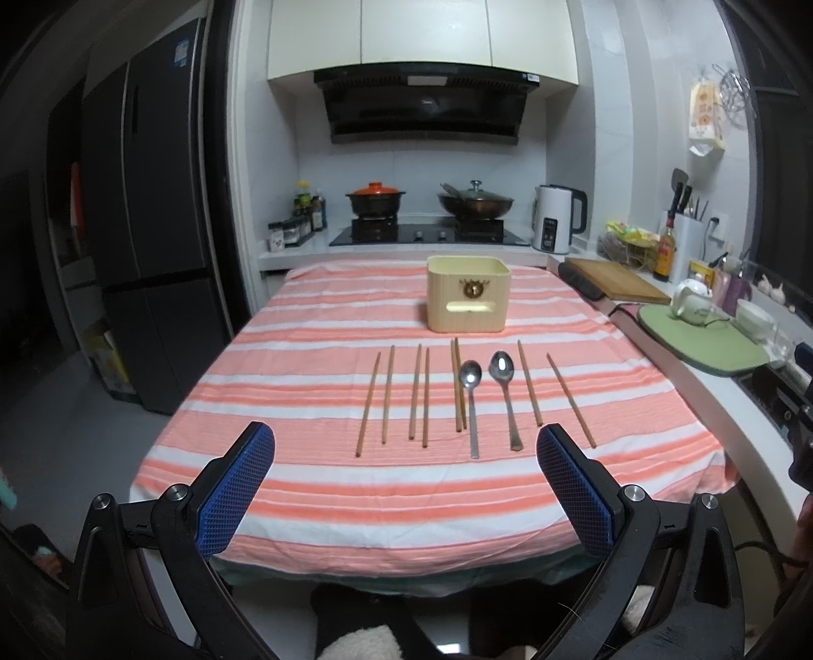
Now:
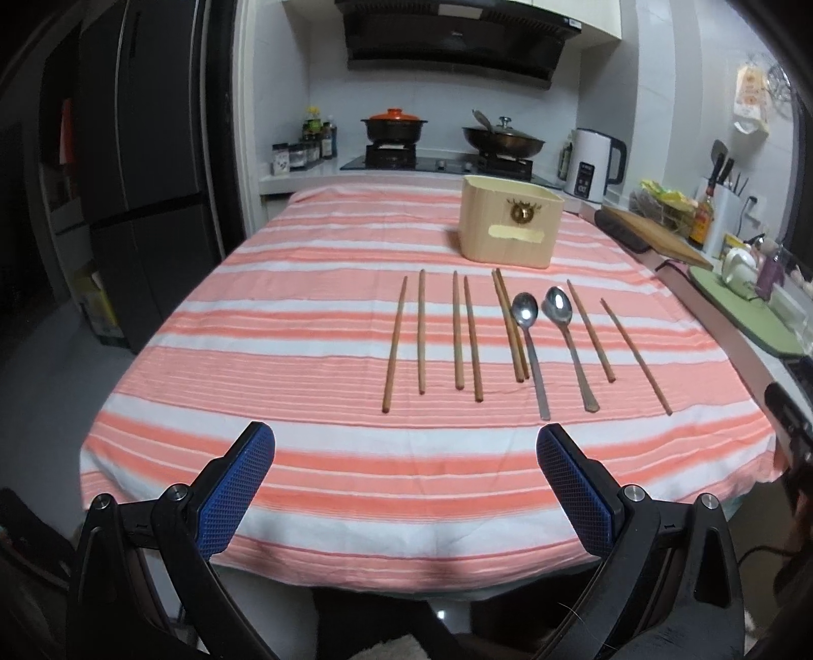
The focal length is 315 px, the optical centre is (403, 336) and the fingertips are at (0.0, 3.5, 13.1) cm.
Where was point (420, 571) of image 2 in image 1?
[378, 558]
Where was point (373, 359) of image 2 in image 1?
[351, 419]
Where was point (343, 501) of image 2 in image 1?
[328, 512]
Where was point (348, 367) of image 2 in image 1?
[333, 426]
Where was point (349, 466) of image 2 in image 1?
[332, 490]
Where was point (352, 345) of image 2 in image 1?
[337, 410]
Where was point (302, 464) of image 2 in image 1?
[301, 490]
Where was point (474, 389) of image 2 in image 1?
[422, 439]
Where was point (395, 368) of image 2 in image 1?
[366, 426]
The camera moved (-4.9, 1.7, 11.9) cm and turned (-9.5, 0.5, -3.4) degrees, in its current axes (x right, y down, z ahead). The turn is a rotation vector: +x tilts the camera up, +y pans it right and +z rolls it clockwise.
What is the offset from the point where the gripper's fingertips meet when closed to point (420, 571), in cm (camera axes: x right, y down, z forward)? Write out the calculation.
Match in image 1: (378, 558)
Lens distortion: too large to triangulate
Estimated depth ≈ 15.8 cm
Right of the camera ≈ 1.1 cm
Down from the camera ≈ 15.0 cm
From the fingertips = (right, down, depth) − fingertips = (1.1, 15.0, 15.8) − (0.0, 3.5, 13.1) = (1.1, 11.5, 2.7) cm
Between the fingers? no
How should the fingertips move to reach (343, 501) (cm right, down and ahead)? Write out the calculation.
Match in image 1: (328, 512)
Lens distortion: too large to triangulate
Estimated depth ≈ 18.9 cm
Right of the camera ≈ -4.0 cm
Down from the camera ≈ 11.2 cm
From the fingertips = (right, down, depth) − fingertips = (-4.0, 11.2, 18.9) − (0.0, 3.5, 13.1) = (-4.0, 7.7, 5.8) cm
Between the fingers? no
